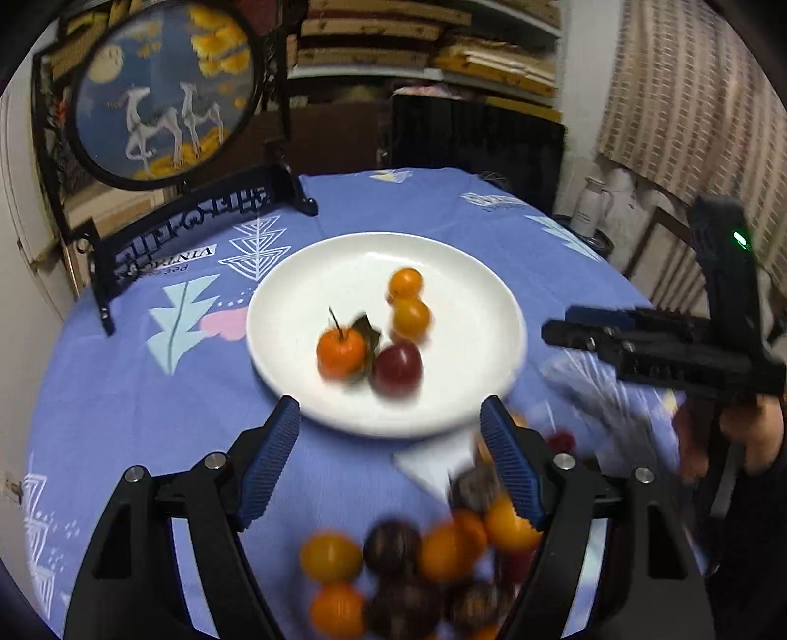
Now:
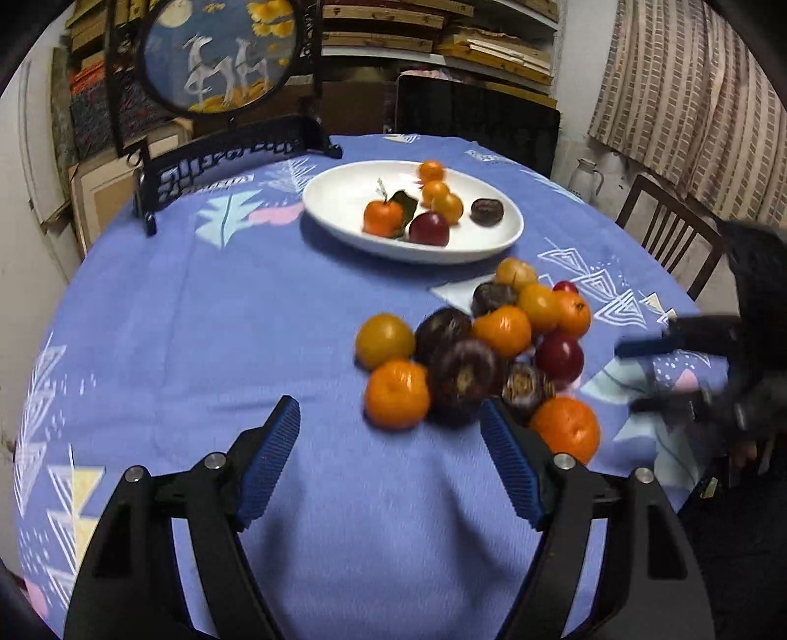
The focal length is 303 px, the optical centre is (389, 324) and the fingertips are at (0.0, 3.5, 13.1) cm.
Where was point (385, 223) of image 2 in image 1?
[342, 364]
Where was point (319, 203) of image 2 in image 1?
[272, 315]
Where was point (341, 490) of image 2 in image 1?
out of view
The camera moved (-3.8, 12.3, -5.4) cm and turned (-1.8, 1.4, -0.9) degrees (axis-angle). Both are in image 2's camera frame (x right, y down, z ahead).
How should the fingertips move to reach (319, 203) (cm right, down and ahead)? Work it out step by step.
Same point in image 1: (272, 315)
Lens distortion: too large to triangulate
Depth: about 32.0 cm
Right of the camera: about -8.0 cm
Down from the camera: about -13.8 cm
From the fingertips = (right, down, depth) - fingertips = (-8.0, -13.8, 32.0) - (0.0, 3.5, 13.1) = (-8.0, -17.3, 18.9) cm
Would closing now pinch that exact spot? no
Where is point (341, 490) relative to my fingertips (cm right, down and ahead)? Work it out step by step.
Same point in image 1: out of view, so can't triangulate
Depth: about 14.1 cm
Right of the camera: about -2.5 cm
Down from the camera: about 8.7 cm
From the fingertips = (right, down, depth) - fingertips = (-2.5, 8.7, 14.1) - (0.0, 3.5, 13.1) = (-2.5, 5.2, 1.0) cm
Would closing now pinch that exact spot? no
